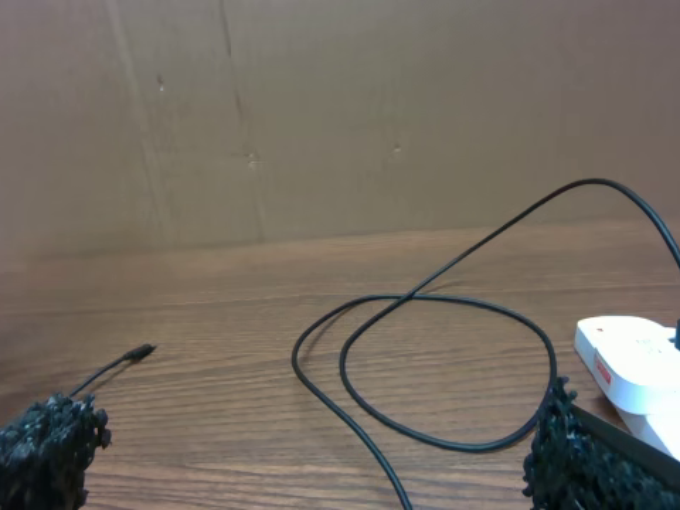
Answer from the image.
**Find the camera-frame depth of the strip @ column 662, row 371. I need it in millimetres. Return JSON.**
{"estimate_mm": 280}

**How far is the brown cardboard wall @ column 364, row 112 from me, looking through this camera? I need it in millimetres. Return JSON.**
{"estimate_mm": 575}

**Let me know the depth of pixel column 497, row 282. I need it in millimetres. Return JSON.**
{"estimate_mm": 492}

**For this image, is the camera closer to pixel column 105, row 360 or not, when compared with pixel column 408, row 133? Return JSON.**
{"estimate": true}

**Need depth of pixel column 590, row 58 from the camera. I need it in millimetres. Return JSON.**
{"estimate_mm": 534}

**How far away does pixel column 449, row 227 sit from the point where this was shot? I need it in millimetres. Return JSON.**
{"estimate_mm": 630}

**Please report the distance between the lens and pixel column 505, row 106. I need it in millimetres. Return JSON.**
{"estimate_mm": 562}

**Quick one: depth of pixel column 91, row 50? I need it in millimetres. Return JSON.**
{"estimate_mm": 563}

